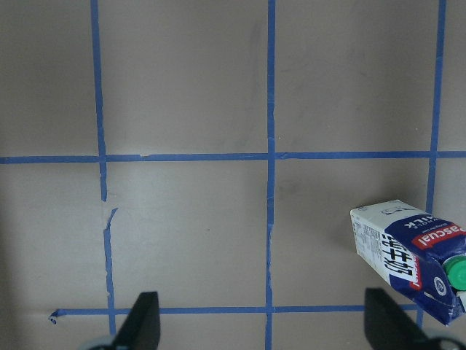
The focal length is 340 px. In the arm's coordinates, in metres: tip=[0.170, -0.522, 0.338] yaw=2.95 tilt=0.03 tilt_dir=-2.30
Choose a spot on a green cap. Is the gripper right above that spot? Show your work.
Green cap: pixel (455, 265)
Where the gripper would land: (241, 197)
Offset right in the picture: about 0.198 m
Offset up in the picture: about -0.045 m
Picture right, in the arm's axes = (cos(yaw), sin(yaw)) = (cos(2.95), sin(2.95)) = (-0.982, 0.190)
Picture up, in the arm's axes = (-sin(yaw), cos(yaw)) = (-0.190, -0.982)
Move = offset right * picture right + offset up * picture up = 0.198 * (-0.982, 0.190) + (-0.045) * (-0.190, -0.982) = (-0.186, 0.082) m
Goal = tip + move = (0.170, -0.522) + (-0.186, 0.082) = (-0.016, -0.440) m
Length of the move = sqrt((-0.186)^2 + 0.082^2) = 0.203 m
Lined up (within 0.02 m)? 0.203 >= 0.02, so no
